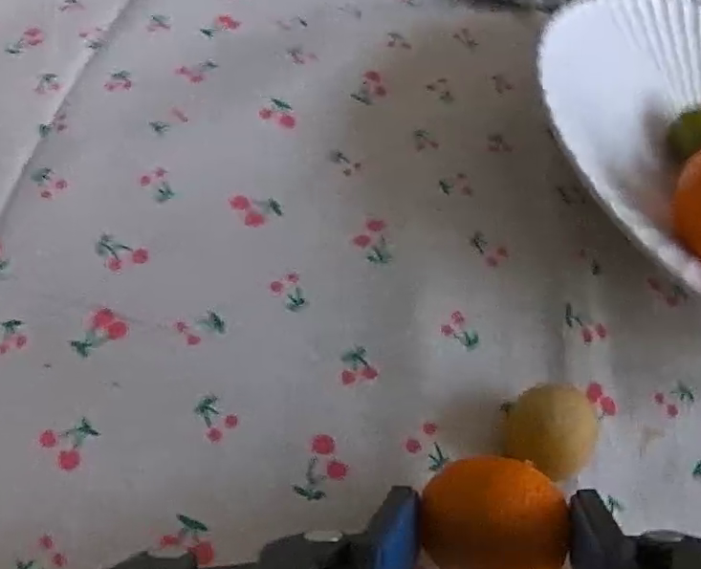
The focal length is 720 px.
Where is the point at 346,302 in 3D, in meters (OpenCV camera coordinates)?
(-0.001, 0.006, 0.224)

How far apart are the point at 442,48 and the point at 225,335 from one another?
0.172 meters

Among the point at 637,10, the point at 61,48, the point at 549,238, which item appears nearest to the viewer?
the point at 549,238

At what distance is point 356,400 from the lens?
8.03 inches

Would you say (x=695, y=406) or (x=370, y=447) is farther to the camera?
(x=695, y=406)

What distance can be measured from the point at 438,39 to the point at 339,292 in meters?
0.148

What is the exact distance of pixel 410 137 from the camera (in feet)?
0.890

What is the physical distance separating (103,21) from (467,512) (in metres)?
0.264

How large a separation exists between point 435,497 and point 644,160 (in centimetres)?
19.0

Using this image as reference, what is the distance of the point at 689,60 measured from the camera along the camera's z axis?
1.008 ft

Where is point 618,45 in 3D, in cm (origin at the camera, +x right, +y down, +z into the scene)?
(11.5, -11.0, 29.1)

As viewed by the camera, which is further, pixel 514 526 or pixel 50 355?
pixel 50 355

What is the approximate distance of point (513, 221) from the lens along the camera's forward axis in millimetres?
251

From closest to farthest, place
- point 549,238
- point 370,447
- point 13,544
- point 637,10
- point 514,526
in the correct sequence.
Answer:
point 514,526, point 13,544, point 370,447, point 549,238, point 637,10

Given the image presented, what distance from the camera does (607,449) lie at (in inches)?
8.07

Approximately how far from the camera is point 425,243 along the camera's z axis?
240mm

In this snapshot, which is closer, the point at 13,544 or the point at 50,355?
the point at 13,544

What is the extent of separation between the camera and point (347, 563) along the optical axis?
0.104 m

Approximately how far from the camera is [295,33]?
29.9cm

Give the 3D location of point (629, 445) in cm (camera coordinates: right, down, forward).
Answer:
(8.7, 5.0, 20.7)

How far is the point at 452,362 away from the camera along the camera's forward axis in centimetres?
21.4

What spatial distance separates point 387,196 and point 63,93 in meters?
0.138

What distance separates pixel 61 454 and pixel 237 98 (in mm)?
152
